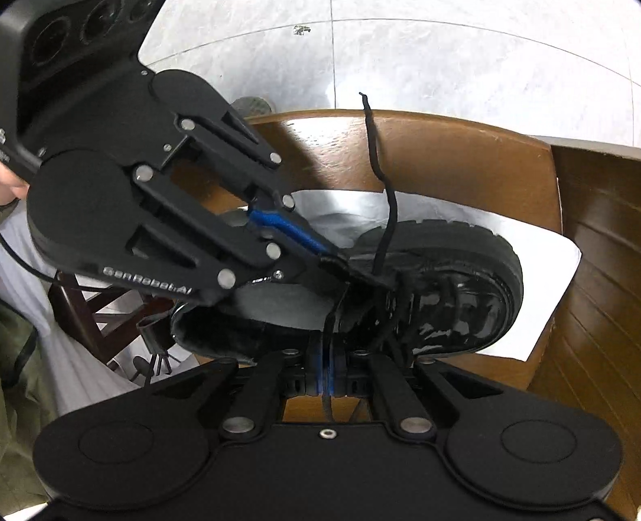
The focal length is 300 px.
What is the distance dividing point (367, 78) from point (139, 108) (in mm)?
542

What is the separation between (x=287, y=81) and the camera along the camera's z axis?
0.548 meters

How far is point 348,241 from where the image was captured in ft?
0.690

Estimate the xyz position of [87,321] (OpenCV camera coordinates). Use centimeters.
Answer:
(-39.4, 9.8, 38.9)

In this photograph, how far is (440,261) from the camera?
6.49 inches

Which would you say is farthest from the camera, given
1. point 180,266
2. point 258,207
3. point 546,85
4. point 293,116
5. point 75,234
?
point 546,85

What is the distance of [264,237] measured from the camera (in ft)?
0.417

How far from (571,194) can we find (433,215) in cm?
12.4

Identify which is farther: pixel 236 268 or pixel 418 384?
pixel 236 268

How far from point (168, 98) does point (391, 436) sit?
15.0 cm

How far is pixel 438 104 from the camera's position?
513mm

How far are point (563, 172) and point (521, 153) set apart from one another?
0.042 meters

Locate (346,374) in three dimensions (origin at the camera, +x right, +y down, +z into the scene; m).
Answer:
(0.009, 0.038, 0.095)

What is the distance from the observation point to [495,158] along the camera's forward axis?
187 millimetres

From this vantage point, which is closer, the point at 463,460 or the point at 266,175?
the point at 463,460

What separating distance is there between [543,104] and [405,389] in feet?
2.321

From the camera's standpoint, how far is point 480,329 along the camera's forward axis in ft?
0.584

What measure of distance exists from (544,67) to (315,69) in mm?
514

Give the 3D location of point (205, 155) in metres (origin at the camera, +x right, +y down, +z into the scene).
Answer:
(-0.053, -0.049, 0.126)

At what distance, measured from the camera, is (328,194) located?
214mm

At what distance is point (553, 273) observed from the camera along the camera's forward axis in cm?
20.4

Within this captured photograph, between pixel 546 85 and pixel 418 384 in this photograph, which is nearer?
pixel 418 384

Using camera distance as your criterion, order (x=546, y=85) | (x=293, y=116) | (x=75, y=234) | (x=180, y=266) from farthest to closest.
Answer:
(x=546, y=85) → (x=293, y=116) → (x=180, y=266) → (x=75, y=234)
